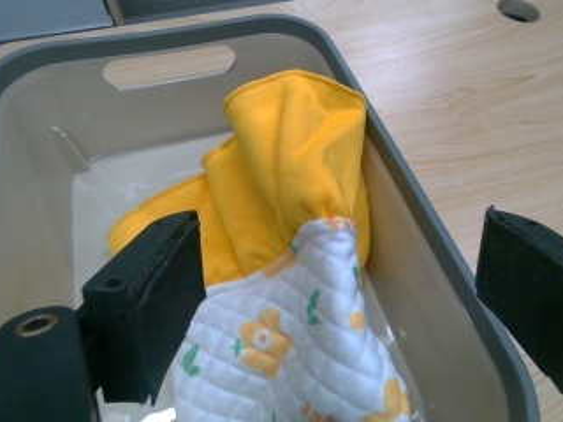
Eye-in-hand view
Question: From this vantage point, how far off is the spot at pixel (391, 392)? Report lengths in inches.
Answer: I'd estimate 5.4 in.

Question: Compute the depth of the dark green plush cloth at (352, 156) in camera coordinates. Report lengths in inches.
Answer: This image doesn't seem to have a dark green plush cloth in it.

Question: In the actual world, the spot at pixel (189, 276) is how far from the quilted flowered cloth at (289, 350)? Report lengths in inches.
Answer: Straight line: 3.7 in.

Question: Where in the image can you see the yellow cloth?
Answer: (294, 166)

